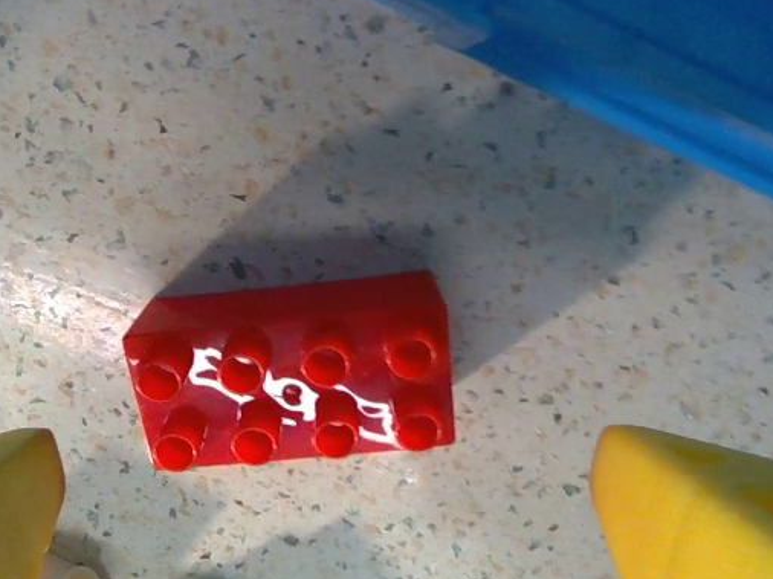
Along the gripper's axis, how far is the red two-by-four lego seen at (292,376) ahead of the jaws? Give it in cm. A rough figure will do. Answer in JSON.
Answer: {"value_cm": 2}
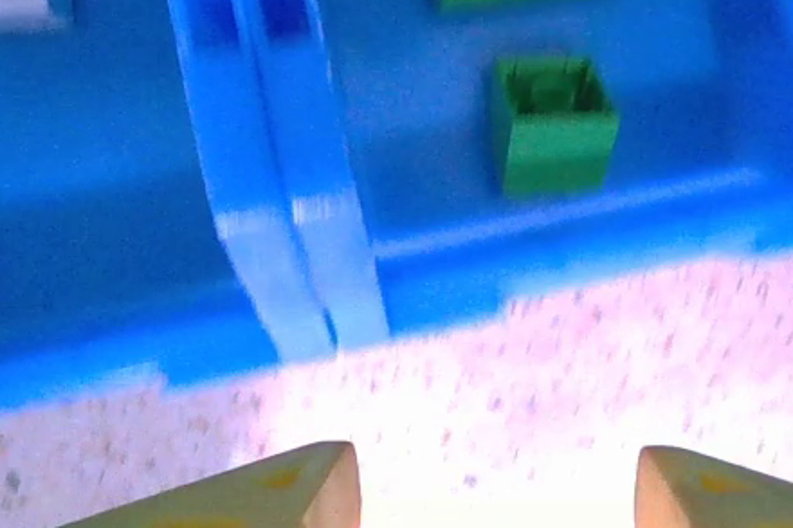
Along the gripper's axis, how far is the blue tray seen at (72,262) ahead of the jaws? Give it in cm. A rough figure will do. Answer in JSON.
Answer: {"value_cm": 11}
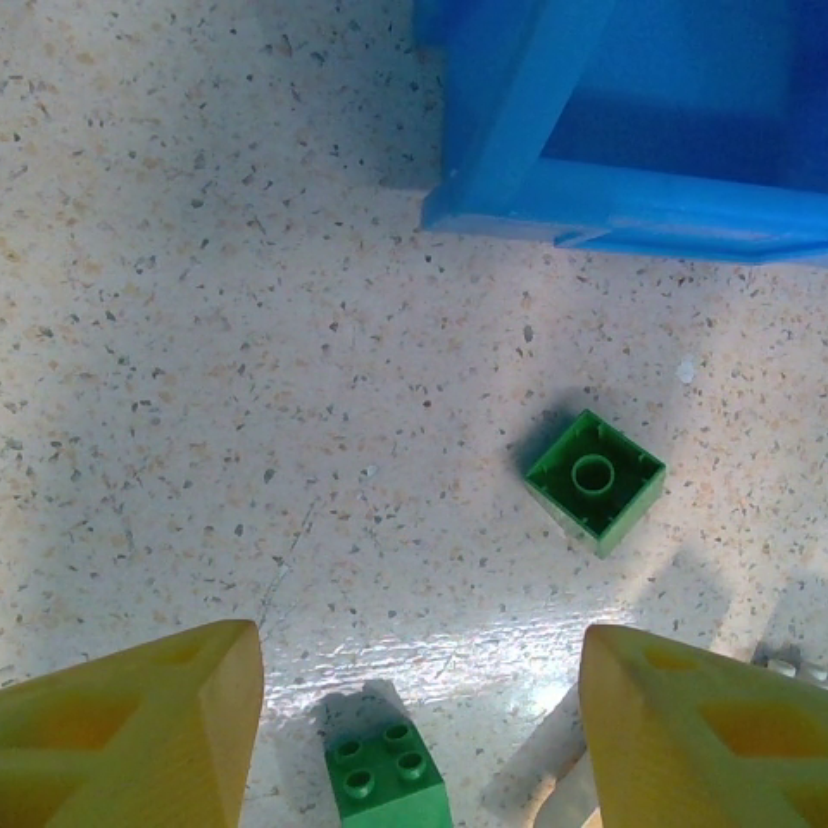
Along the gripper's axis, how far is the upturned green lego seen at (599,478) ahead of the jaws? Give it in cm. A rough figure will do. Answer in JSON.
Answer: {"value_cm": 11}
